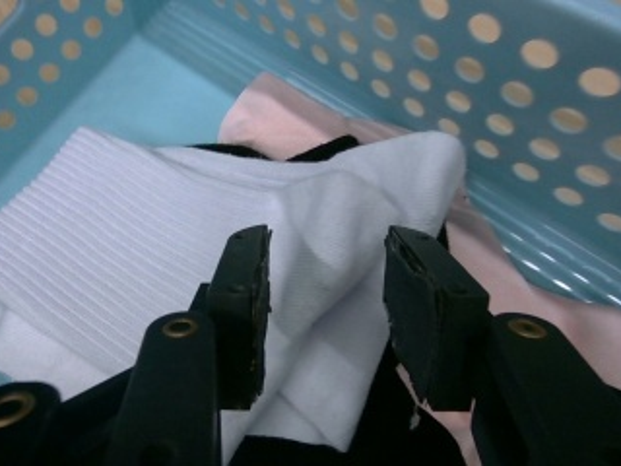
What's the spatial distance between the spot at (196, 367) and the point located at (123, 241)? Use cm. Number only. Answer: 10.4
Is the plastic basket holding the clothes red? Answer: No, it's blue.
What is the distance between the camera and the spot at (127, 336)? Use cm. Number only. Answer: 13.6
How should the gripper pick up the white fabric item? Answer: Pinch a raised fold, then lift gently.
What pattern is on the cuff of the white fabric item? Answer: Ribbed parallel lines.
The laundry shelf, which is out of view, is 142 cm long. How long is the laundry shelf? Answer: 142 cm
